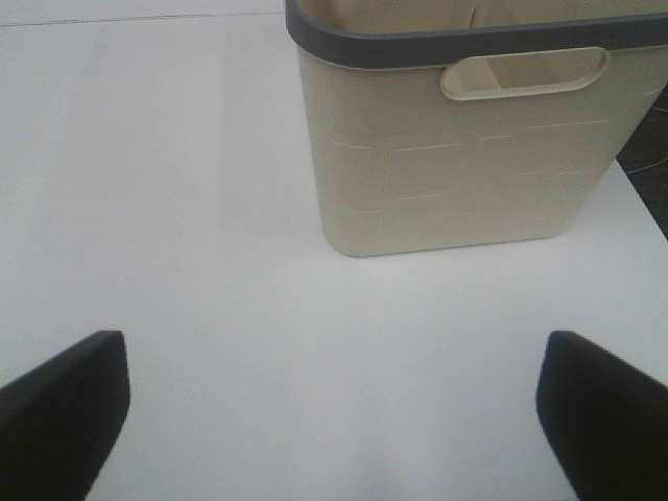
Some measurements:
<question>fingertips to the beige basket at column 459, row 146 under 50cm?</question>
<answer>Yes.</answer>
